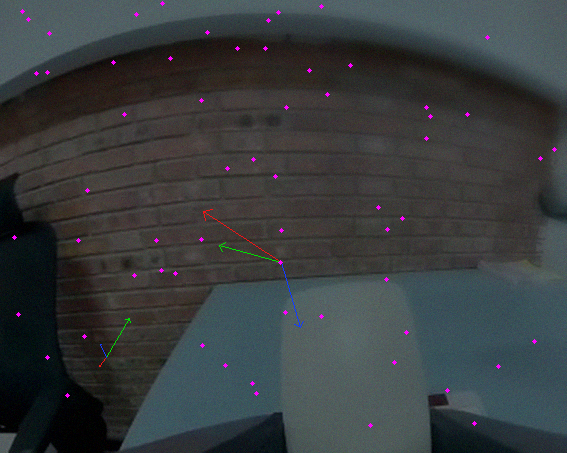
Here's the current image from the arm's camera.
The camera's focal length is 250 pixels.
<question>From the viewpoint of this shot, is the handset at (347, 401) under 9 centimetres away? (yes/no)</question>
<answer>yes</answer>
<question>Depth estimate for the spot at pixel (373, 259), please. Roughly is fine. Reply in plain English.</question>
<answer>In this image, the depth of the spot at pixel (373, 259) is roughly 73 centimetres.</answer>
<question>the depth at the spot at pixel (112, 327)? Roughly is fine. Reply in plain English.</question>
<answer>The camera is separated from the spot at pixel (112, 327) by 76 centimetres.</answer>
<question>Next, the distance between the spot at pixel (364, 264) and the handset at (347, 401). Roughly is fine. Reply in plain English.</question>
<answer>In the real scene, the spot at pixel (364, 264) and the handset at (347, 401) are separated by 71 centimetres, point to point.</answer>
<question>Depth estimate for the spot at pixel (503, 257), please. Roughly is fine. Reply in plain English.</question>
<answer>The camera sees the spot at pixel (503, 257) at a depth of 72 centimetres.</answer>
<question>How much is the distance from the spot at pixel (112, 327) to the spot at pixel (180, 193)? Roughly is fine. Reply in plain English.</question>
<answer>Measured point to point, the spot at pixel (112, 327) and the spot at pixel (180, 193) are 49 centimetres apart.</answer>
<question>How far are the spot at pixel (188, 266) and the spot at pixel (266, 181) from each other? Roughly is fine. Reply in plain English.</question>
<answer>Going straight from the spot at pixel (188, 266) to the spot at pixel (266, 181) covers 32 centimetres.</answer>
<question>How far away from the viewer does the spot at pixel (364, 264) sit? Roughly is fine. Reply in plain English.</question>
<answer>Along the camera's viewing axis, the spot at pixel (364, 264) is 73 centimetres out.</answer>
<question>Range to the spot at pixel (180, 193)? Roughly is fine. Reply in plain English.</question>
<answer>The spot at pixel (180, 193) lies at roughly 72 centimetres from the camera.</answer>
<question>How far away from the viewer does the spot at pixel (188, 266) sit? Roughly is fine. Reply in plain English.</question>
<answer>The estimated depth of the spot at pixel (188, 266) from the camera is 74 centimetres.</answer>
